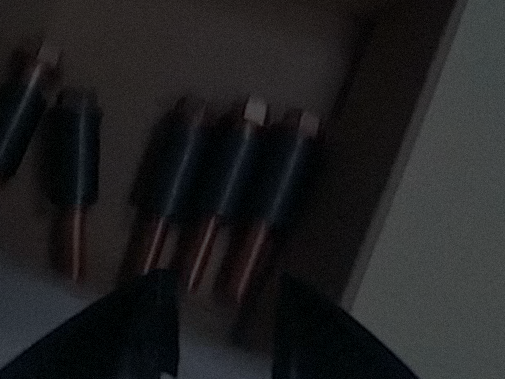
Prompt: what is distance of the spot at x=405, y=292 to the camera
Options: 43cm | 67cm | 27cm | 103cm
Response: 27cm

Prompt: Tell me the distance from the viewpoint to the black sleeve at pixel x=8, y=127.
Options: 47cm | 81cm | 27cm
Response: 27cm

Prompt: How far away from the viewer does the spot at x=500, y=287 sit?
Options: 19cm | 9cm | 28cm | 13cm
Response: 28cm

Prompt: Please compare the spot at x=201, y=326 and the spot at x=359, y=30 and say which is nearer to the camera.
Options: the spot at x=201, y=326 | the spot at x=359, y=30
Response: the spot at x=201, y=326

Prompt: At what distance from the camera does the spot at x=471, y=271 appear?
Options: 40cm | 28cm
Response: 28cm

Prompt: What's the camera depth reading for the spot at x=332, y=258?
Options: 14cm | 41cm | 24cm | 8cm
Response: 24cm

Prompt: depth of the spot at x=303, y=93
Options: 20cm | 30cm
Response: 30cm

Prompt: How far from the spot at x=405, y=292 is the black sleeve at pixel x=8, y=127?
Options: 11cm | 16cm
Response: 16cm

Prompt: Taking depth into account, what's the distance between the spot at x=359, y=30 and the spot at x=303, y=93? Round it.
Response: 4cm

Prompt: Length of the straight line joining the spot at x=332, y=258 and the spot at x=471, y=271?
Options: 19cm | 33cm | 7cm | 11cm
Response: 7cm

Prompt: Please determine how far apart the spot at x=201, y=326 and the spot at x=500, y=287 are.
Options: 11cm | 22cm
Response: 11cm

